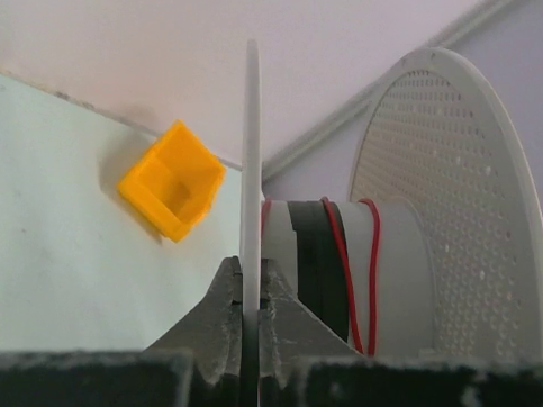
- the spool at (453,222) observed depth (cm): 14.7
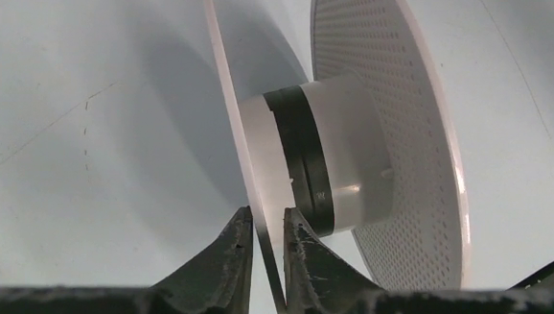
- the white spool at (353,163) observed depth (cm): 18.8
